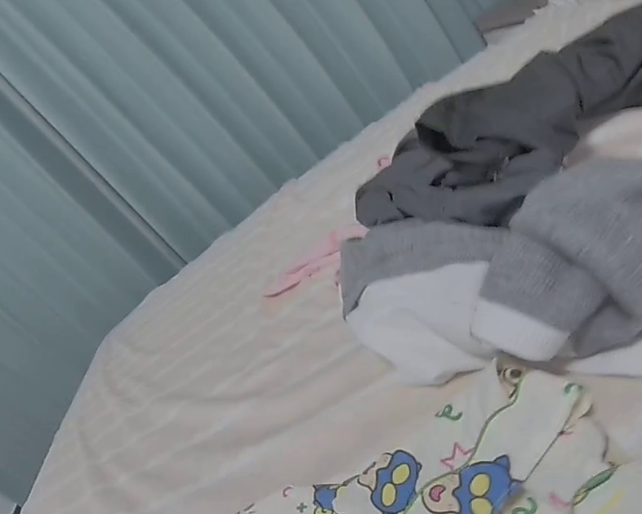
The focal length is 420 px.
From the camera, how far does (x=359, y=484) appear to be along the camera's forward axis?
0.810 feet

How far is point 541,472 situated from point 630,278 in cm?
11.4

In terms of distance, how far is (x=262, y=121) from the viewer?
1.379 m

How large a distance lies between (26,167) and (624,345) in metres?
1.620

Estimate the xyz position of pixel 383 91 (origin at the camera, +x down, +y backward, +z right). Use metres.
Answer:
(-0.554, -1.425, 0.210)

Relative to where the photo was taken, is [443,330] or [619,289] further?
[443,330]

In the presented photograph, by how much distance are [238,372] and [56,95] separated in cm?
123.3

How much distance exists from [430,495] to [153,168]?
137.0 centimetres

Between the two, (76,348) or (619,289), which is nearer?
(619,289)

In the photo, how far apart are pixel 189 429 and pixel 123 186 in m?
1.111

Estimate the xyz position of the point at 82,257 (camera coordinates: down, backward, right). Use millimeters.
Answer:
(-35, -1402, -856)

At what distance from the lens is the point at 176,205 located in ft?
4.584

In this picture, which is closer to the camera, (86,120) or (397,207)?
(397,207)

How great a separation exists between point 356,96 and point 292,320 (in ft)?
3.563

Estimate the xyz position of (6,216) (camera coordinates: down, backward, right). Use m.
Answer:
(-0.207, -1.307, -1.111)

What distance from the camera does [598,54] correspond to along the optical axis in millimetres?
425

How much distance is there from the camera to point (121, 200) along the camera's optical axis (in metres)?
1.371

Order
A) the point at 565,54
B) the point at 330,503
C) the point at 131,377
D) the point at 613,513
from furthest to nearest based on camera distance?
the point at 131,377, the point at 565,54, the point at 330,503, the point at 613,513

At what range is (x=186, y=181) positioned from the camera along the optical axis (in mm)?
1384

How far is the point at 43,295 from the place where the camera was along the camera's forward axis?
142.4 cm

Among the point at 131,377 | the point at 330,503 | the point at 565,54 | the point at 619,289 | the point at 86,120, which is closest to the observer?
the point at 619,289

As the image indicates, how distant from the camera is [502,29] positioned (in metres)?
1.362

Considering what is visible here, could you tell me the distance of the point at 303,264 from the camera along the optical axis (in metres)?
0.639
